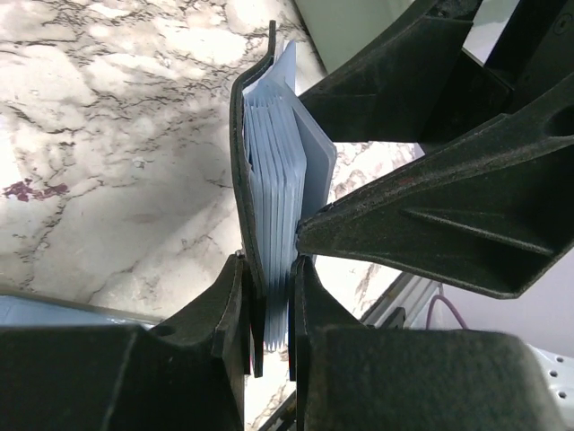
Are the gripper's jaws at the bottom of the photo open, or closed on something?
Closed on something

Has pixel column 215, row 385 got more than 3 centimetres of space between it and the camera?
Yes

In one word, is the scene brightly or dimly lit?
Brightly

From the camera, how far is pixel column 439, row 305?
69.8 centimetres

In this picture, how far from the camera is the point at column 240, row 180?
9.4 centimetres

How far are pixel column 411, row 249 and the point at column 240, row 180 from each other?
6.6 centimetres

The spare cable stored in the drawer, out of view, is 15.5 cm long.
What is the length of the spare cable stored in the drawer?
15.5 cm

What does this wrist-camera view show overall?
Black gripper jaws are holding a stack of thin, pale blue-grey card-like sheets with a dark outer layer on one side. Behind them is a white and grey marbled surface with a few dark reddish marks. Another black gripper-like part reaches in from the right.

